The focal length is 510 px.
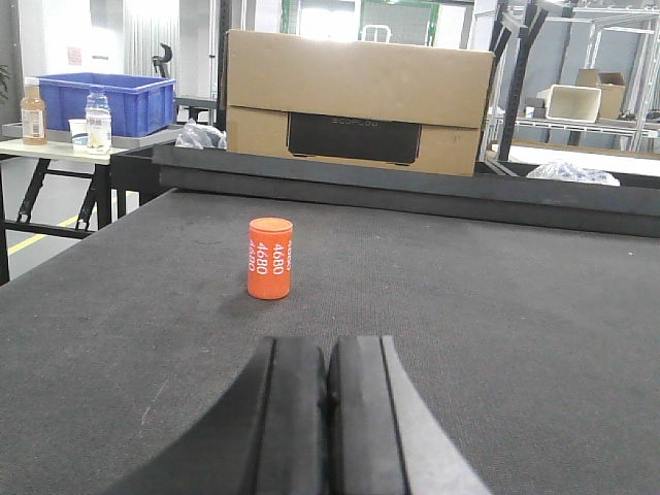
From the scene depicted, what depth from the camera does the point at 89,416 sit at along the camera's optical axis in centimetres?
34.1

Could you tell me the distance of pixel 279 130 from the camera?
905 mm

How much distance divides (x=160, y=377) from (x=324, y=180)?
0.56 m

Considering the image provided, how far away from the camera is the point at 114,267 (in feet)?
1.91

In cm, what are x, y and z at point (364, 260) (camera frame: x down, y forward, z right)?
(4.6, 66.6, 5.9)

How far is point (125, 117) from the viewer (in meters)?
1.42

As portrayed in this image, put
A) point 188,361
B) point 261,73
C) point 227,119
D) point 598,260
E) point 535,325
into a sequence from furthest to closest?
point 227,119, point 261,73, point 598,260, point 535,325, point 188,361

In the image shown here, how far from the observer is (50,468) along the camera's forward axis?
0.969ft

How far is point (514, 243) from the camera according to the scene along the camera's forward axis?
794mm

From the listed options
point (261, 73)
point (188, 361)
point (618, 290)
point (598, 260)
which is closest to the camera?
point (188, 361)

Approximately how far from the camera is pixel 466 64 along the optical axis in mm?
871

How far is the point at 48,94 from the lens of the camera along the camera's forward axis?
144.2cm

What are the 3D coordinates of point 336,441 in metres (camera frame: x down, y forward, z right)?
(0.033, 0.078, 0.003)

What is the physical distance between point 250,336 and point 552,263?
1.549 ft

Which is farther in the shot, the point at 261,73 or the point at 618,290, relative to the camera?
the point at 261,73

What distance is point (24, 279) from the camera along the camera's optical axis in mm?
538

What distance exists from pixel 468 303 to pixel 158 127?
4.323 ft

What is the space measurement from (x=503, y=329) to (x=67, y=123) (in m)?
1.36

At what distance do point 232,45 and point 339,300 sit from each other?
57.4 cm

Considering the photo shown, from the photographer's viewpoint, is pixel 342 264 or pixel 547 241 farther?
pixel 547 241

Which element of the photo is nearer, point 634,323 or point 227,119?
point 634,323

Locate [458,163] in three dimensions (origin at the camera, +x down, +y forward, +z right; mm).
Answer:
(-110, 917, 249)

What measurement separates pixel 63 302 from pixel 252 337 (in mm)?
192
